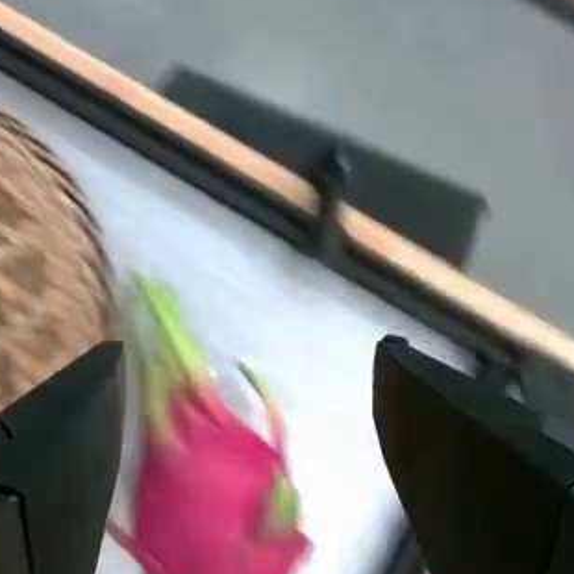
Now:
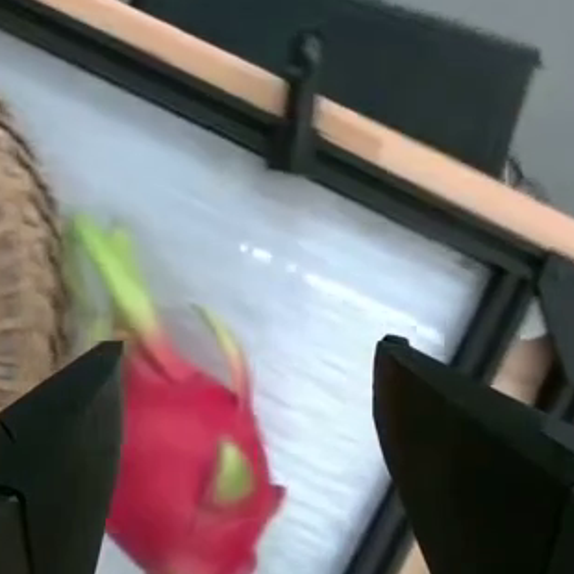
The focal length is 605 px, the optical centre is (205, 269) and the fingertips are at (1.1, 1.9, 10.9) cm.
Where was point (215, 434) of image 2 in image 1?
[258, 478]
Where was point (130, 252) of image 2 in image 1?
[182, 317]
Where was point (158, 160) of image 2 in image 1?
[205, 240]
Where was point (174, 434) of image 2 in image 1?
[223, 476]
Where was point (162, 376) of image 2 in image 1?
[212, 424]
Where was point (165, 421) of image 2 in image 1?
[215, 464]
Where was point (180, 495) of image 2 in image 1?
[228, 531]
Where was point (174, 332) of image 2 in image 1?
[222, 386]
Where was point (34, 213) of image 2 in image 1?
[89, 273]
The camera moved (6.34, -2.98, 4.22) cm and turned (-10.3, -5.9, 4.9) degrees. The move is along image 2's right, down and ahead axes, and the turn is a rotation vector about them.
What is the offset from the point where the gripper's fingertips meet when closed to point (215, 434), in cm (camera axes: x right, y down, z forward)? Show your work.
Match in image 1: (258, 478)
Lens distortion: small
Corrected for the turn = (258, 478) rotated by (10.3, 5.9, -4.9) degrees = (331, 357)
Parallax in x = 331 − 215 = 116 px
Pixels from centre = 331 − 205 = 126 px
Depth = (focal length × move right − pixels from centre × move ahead) / parallax = (605 × 6.34 − 126 × 4.22) / 116 = (3835.7 − 531.72) / 116 = 3303.98 / 116 = 28.5 cm
Right of the camera = (x − centre x) × depth / focal length = (215 − 205) × 28.5 / 605 = 0.5 cm
Down from the camera = (y − centre y) × depth / focal length = (434 − 269) × 28.5 / 605 = 7.8 cm
From the fingertips = (right, down, depth) − fingertips = (0.5, 7.8, 28.5) − (1.1, 1.9, 10.9) = (-0.6, 5.9, 17.6) cm
Between the fingers? no
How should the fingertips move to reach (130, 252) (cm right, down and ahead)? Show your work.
Match in image 1: (182, 317)
Lens distortion: small
Corrected for the turn = (182, 317) rotated by (10.3, 5.9, -4.9) degrees = (244, 207)
Parallax in x = 244 − 130 = 114 px
Pixels from centre = 244 − 205 = 39 px
Depth = (focal length × move right − pixels from centre × move ahead) / parallax = (605 × 6.34 − 39 × 4.22) / 114 = (3835.7 − 164.58) / 114 = 3671.12 / 114 = 32.2 cm
Right of the camera = (x − centre x) × depth / focal length = (130 − 205) × 32.2 / 605 = -4.0 cm
Down from the camera = (y − centre y) × depth / focal length = (252 − 269) × 32.2 / 605 = -0.9 cm
From the fingertips = (right, down, depth) − fingertips = (-4.0, -0.9, 32.2) − (1.1, 1.9, 10.9) = (-5.1, -2.8, 21.3) cm
Between the fingers? no
